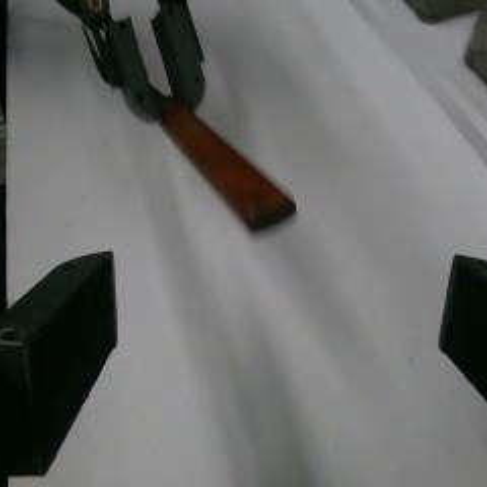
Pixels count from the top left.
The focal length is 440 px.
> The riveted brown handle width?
1.6 cm
